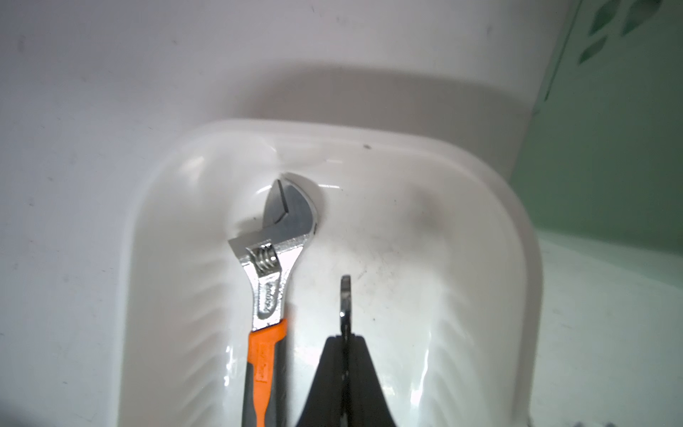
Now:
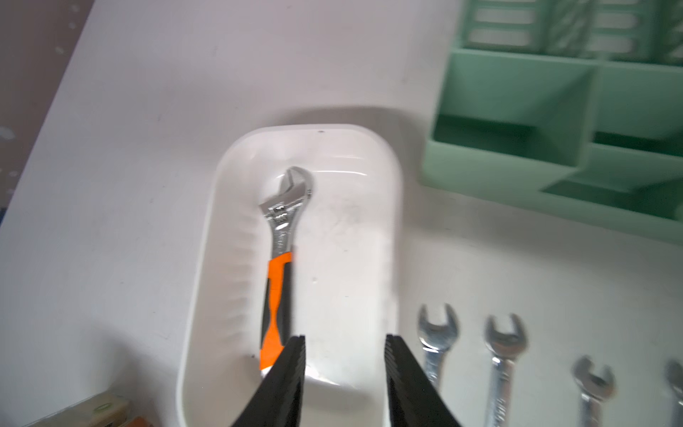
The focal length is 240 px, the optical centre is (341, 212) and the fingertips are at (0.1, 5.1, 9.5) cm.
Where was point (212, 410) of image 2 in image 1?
out of view
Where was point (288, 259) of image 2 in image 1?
[281, 334]
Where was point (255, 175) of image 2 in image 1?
[219, 190]
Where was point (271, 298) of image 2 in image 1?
[255, 395]
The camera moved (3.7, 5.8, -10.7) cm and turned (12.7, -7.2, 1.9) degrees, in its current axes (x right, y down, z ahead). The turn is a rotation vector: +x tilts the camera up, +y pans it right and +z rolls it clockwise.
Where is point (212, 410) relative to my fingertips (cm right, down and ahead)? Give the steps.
Match in image 1: out of view, so can't triangulate
Depth by eye ≈ 20.5 cm
Right of the camera ≈ -11.0 cm
Down from the camera ≈ 15.8 cm
Offset = (right, down, depth) - fingertips = (-11.0, 15.8, 20.5) - (0.1, 5.1, 9.5) = (-11.1, 10.7, 11.0) cm
Between the fingers? no
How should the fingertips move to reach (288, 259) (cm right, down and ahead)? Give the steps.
Match in image 1: (281, 334)
Lens distortion: small
Corrected for the turn = (281, 334) rotated by (-12.7, 7.2, -1.9) degrees = (311, 408)
Disparity in y = 408 - 259 = 149 px
Pixels from centre = 408 - 212 = 196 px
Depth = (focal length · move down - pixels from centre · move ahead) / disparity = (240 · 5.8 - 196 · (-10.7)) / 149 = (1392 - (-2097.2)) / 149 = 3489.2 / 149 = 23.4 cm
Right of the camera ≈ -5.2 cm
Down from the camera ≈ 4.3 cm
Offset = (right, down, depth) - fingertips = (-5.2, 4.3, 23.4) - (0.1, 5.1, 9.5) = (-5.3, -0.8, 13.9) cm
Between the fingers? no
